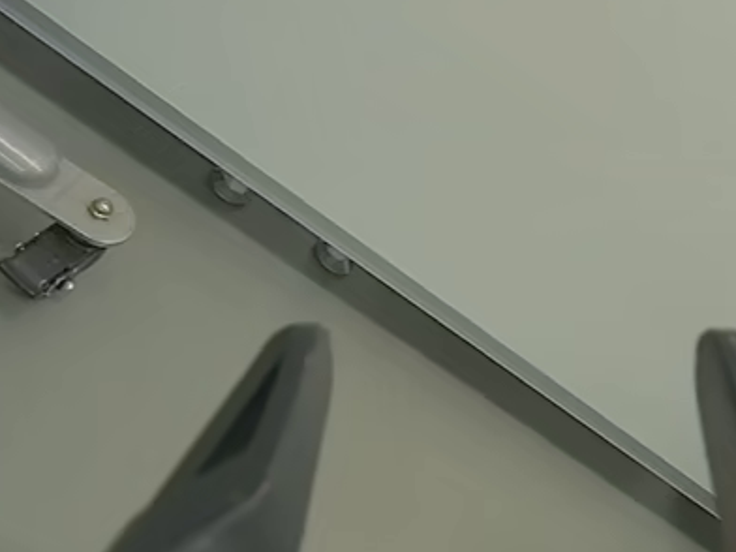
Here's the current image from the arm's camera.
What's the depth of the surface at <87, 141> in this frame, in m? 0.728m.
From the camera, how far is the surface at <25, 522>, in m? 0.541m.
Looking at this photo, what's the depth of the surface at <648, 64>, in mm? 578mm.
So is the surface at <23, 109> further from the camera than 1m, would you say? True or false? False.
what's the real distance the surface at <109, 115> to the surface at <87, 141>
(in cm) 3.9cm.
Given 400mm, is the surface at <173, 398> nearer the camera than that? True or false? False.
